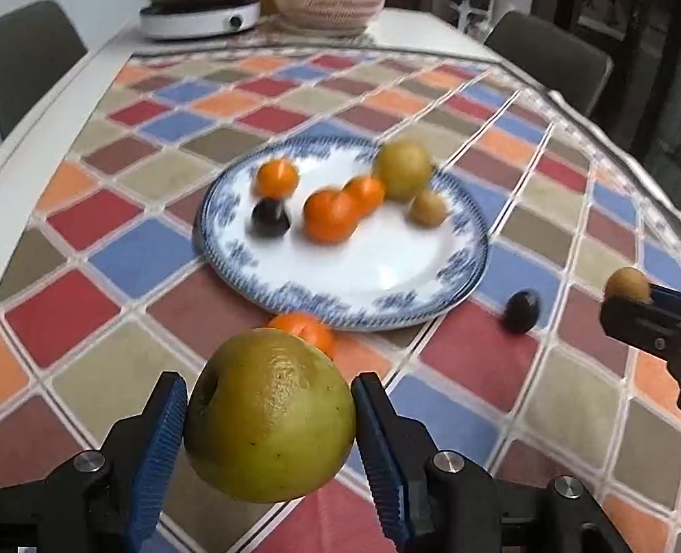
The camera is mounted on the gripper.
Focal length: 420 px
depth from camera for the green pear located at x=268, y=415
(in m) 0.086 m
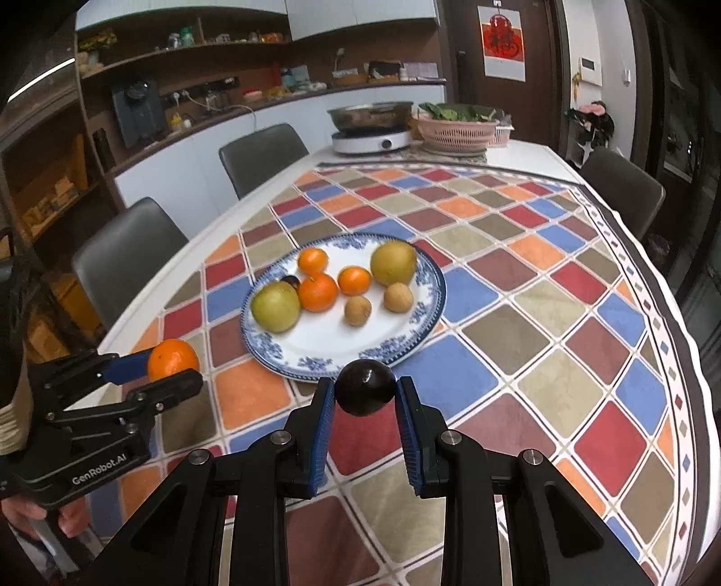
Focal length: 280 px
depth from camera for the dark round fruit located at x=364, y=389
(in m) 0.113 m
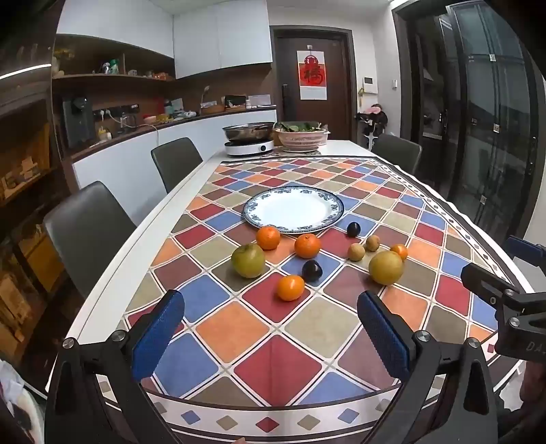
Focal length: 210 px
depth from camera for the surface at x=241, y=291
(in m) 0.277 m
